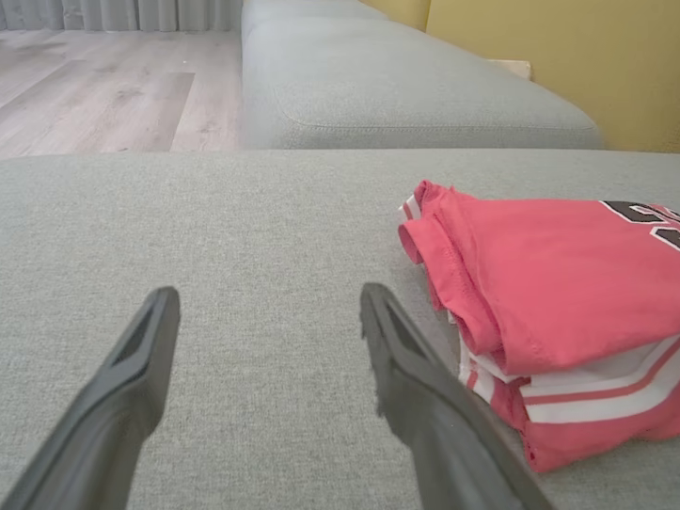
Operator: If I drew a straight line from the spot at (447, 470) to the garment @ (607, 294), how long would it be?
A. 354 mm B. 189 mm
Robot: B.
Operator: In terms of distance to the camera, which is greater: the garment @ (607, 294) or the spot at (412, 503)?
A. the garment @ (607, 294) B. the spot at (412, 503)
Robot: A.
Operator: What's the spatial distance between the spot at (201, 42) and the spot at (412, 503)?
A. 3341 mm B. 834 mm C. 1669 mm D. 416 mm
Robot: A.
